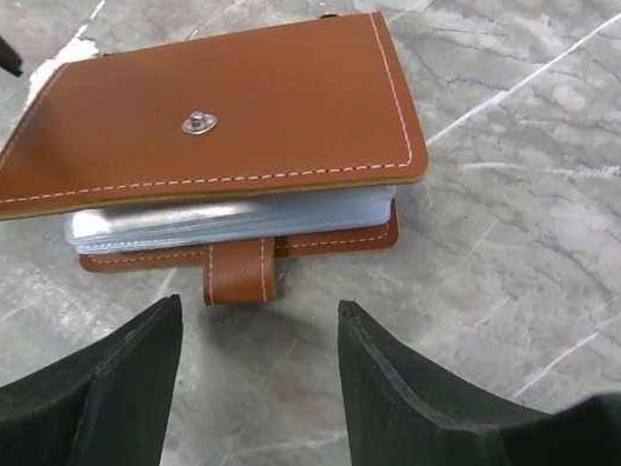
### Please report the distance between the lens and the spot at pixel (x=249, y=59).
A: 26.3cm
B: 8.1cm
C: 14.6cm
C

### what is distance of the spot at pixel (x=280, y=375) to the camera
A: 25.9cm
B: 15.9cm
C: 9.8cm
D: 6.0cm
B

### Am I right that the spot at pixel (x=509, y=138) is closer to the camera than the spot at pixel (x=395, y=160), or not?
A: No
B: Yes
A

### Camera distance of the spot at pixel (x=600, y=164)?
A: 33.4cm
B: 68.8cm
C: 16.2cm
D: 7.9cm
C

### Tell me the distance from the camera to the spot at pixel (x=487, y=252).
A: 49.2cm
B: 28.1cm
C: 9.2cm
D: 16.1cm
D

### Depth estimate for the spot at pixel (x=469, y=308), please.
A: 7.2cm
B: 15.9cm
B

